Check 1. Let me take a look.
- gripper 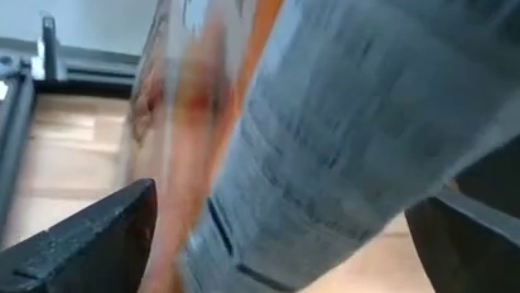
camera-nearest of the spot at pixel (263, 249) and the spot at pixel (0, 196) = The spot at pixel (263, 249).
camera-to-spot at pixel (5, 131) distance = 11.2 inches.
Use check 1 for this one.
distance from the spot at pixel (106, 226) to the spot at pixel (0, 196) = 8.8 inches.
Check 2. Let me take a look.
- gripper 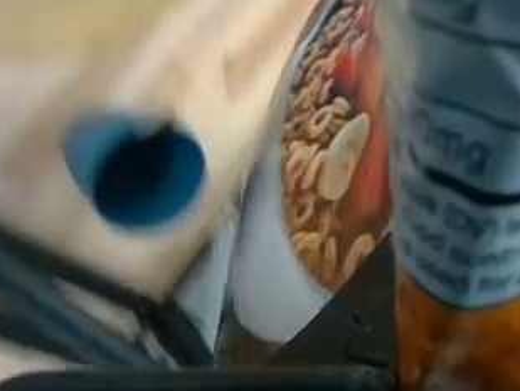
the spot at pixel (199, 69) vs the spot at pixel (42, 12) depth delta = 3.1 inches.
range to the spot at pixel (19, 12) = 15.5 inches.
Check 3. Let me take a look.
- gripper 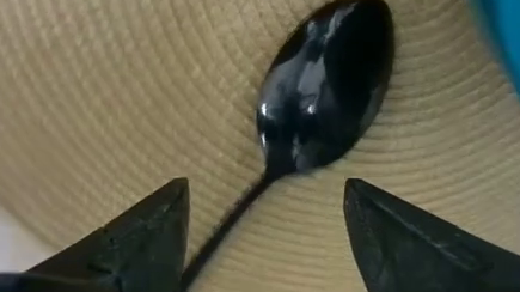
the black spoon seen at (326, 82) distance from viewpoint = 5.4 inches.
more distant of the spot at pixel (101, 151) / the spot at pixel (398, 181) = The spot at pixel (398, 181).
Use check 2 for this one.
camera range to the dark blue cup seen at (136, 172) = 16.6 inches.
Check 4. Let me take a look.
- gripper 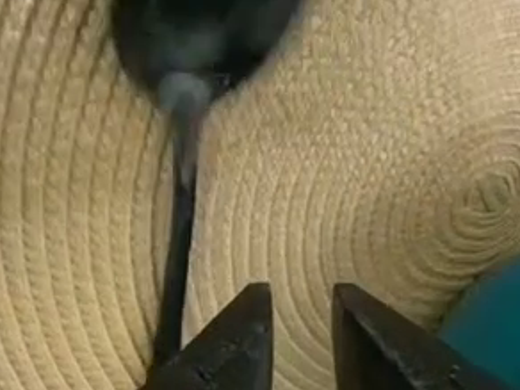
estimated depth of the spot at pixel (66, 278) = 5.7 inches.
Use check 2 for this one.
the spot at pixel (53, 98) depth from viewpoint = 16.8 inches.
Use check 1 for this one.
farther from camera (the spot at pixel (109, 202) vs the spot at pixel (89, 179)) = The spot at pixel (89, 179).
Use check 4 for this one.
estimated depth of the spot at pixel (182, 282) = 6.2 inches.
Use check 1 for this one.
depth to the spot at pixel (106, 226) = 3.0 inches.
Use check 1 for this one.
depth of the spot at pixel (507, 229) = 3.1 inches.
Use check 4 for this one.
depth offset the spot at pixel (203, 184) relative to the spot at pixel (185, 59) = 0.8 inches.
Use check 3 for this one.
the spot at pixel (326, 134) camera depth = 5.7 inches.
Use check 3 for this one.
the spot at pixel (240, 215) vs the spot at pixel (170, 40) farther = The spot at pixel (240, 215).
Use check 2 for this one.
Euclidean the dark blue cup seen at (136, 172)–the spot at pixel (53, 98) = 3.2 inches.
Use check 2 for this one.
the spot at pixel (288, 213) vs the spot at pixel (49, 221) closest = The spot at pixel (288, 213).
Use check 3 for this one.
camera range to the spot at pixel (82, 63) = 5.3 inches.
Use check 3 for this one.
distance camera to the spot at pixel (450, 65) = 6.0 inches.
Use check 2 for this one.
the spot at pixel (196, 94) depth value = 19.1 inches.
